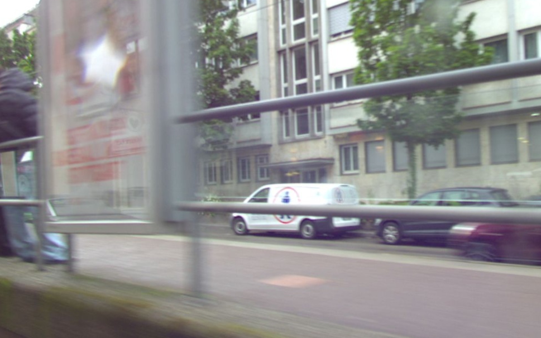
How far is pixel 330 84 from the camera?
7.01 ft

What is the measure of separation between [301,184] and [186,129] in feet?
2.29

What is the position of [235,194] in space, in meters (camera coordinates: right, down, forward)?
(-0.14, 0.10, 2.32)

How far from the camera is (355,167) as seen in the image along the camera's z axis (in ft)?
6.61

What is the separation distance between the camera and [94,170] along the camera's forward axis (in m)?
3.29

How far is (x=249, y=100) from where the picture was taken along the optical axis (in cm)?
245

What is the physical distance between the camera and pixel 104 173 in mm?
3221

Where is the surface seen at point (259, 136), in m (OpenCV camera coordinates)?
(-0.04, -0.14, 2.40)

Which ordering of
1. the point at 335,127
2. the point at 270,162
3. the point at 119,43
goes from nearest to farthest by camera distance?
the point at 335,127 → the point at 270,162 → the point at 119,43

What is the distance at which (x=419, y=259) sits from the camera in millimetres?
11101

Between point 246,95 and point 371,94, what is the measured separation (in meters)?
0.59

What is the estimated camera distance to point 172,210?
9.13 feet

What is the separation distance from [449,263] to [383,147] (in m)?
9.51

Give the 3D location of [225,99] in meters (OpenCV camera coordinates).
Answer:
(-0.19, -0.29, 2.44)

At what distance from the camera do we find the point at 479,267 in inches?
394

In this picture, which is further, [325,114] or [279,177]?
[279,177]

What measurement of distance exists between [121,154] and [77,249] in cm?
236

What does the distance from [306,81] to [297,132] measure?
0.19 meters

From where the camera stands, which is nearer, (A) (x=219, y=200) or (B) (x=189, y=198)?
(A) (x=219, y=200)

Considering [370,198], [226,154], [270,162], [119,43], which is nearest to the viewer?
[370,198]

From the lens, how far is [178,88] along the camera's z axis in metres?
2.86

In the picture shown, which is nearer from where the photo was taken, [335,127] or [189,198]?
[335,127]

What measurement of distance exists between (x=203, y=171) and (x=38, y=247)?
100 inches
